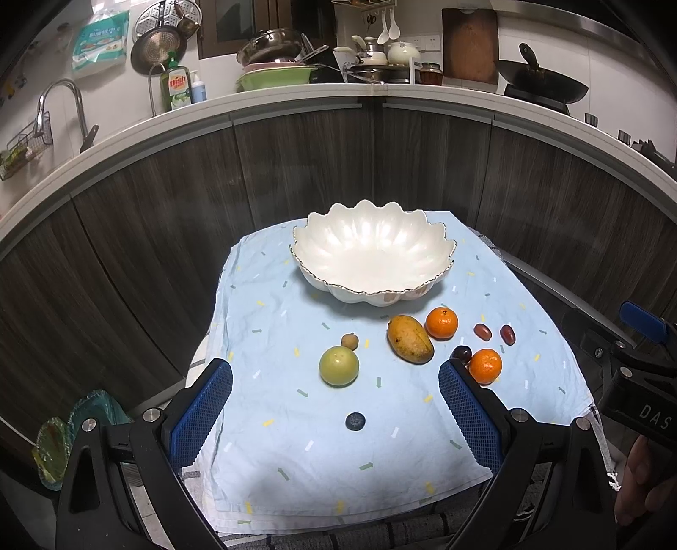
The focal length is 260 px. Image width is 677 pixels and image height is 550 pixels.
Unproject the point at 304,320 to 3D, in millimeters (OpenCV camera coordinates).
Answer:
(-45, 51, 383)

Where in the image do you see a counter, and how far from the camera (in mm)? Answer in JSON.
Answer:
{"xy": [339, 91], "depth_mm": 549}

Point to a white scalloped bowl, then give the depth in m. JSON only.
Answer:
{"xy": [372, 237], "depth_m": 0.526}

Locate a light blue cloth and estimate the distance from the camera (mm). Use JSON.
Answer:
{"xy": [296, 444], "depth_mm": 243}

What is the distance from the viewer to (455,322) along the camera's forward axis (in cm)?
32.8

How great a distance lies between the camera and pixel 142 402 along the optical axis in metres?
0.63

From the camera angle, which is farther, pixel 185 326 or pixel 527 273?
pixel 185 326

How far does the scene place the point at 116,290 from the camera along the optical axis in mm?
452

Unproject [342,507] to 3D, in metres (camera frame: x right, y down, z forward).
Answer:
(0.008, 0.219, 0.188)

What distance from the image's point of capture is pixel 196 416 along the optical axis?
0.07 metres

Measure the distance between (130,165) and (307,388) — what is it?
531mm

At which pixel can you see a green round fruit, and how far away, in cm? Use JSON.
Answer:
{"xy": [339, 366], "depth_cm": 28.3}

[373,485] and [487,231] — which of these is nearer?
[373,485]

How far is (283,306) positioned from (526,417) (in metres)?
0.38

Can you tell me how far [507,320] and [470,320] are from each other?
7.0 centimetres

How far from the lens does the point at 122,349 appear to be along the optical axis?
0.52 metres

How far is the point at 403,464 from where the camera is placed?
21.8 centimetres

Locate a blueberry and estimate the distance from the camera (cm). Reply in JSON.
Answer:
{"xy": [354, 421], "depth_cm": 25.4}

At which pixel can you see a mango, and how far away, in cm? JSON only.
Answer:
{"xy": [409, 339], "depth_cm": 31.2}

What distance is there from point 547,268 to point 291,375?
0.62 meters

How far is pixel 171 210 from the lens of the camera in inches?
18.68

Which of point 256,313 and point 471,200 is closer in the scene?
point 256,313

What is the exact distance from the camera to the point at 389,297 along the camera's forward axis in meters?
0.33
